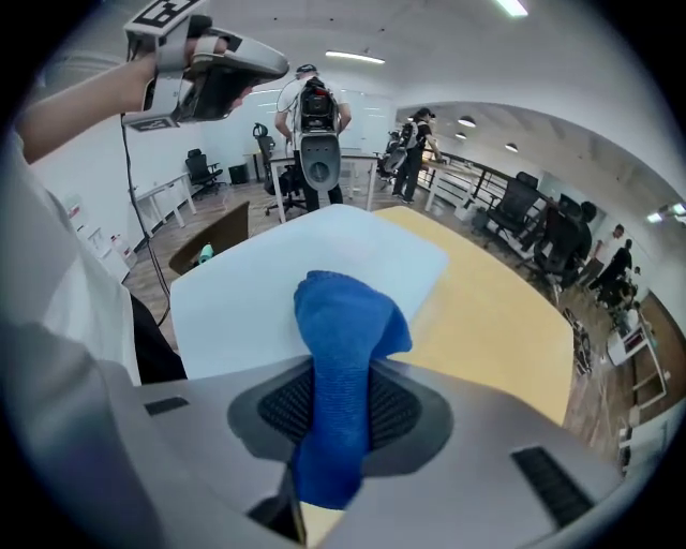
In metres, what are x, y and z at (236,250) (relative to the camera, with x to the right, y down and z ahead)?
(-0.166, -0.039, 0.216)

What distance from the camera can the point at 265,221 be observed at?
1976 mm

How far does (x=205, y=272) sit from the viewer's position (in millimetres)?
188

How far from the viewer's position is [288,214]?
212.0 cm

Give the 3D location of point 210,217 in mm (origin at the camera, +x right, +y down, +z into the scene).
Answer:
(-2256, -979, 2141)

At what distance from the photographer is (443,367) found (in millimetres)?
172

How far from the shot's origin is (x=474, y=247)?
0.36m

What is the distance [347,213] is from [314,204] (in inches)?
60.05

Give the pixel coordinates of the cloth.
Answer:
(341, 354)

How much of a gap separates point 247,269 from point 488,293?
1.338ft

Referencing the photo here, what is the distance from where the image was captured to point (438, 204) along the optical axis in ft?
9.37

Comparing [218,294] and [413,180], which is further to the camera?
[413,180]

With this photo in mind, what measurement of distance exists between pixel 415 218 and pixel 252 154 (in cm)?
497.0

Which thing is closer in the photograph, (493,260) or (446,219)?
(493,260)

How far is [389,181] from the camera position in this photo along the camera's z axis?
381.7 cm

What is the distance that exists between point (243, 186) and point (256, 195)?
1.21 meters

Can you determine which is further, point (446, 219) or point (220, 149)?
point (220, 149)

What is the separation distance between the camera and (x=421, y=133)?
1.91 meters
